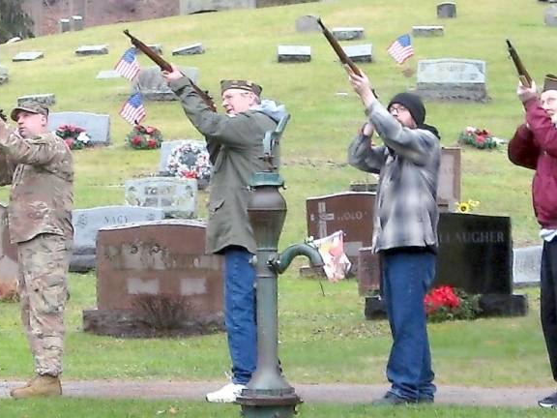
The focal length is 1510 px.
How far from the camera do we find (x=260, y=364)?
765cm

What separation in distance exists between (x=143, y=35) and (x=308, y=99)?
40.2ft

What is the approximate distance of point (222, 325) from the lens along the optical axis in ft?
44.3

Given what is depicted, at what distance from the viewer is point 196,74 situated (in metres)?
30.8

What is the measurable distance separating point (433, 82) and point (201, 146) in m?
8.74

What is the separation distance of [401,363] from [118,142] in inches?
752

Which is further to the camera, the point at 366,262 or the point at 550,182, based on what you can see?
the point at 366,262

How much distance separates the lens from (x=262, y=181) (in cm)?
764

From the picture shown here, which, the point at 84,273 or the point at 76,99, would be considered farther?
the point at 76,99

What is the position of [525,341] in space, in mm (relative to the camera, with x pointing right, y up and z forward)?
(1978, -1057, 12104)

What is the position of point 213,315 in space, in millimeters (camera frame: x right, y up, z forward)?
(-584, -957, 13570)

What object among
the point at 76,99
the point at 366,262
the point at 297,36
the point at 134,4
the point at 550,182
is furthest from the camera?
the point at 134,4

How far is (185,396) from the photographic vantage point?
952 centimetres

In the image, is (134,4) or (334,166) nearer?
(334,166)

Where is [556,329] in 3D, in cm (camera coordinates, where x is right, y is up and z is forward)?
(158, -69, 861)

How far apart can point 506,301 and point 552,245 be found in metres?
5.32

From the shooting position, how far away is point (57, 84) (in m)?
33.8

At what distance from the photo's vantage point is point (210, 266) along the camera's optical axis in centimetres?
1358

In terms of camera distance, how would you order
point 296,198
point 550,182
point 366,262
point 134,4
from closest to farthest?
point 550,182 < point 366,262 < point 296,198 < point 134,4

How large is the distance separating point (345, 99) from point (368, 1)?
14.7 m

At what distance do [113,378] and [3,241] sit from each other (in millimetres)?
5863

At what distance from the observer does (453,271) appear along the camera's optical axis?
13773mm

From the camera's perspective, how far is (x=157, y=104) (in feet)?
99.6
